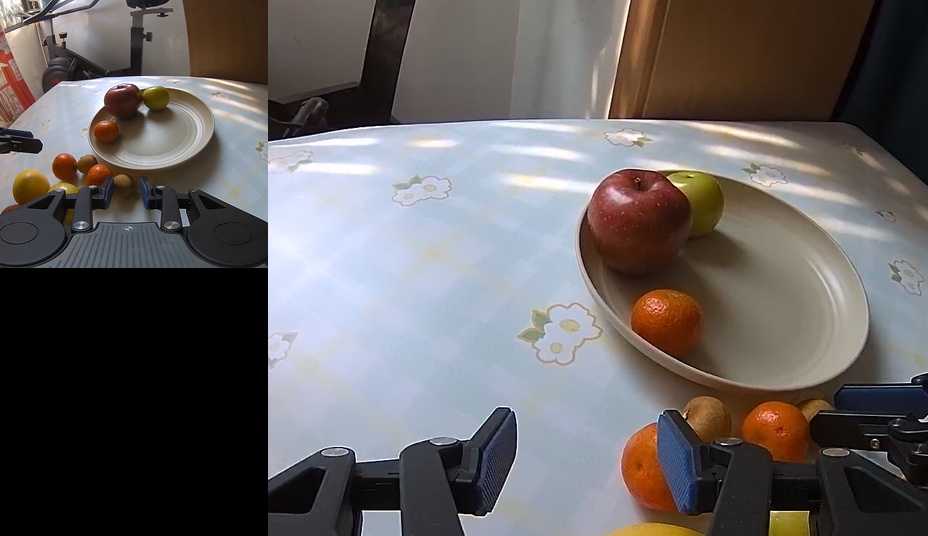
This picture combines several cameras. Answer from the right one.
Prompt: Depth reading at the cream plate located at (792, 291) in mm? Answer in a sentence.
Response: The distance from the camera to the cream plate located at (792, 291) is 326 mm.

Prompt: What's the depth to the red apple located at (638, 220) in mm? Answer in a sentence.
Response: Judging by eye, the red apple located at (638, 220) is 268 mm from the camera.

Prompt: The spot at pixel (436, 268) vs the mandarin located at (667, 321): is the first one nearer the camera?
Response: no

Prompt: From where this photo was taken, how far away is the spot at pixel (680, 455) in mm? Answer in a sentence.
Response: Along the camera's viewing axis, the spot at pixel (680, 455) is 114 mm out.

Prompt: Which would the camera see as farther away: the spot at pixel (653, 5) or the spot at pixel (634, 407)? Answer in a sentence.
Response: Of the spot at pixel (653, 5) and the spot at pixel (634, 407), the one with the larger depth is the spot at pixel (653, 5).

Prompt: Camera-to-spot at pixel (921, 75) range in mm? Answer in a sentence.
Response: Along the camera's viewing axis, the spot at pixel (921, 75) is 558 mm out.

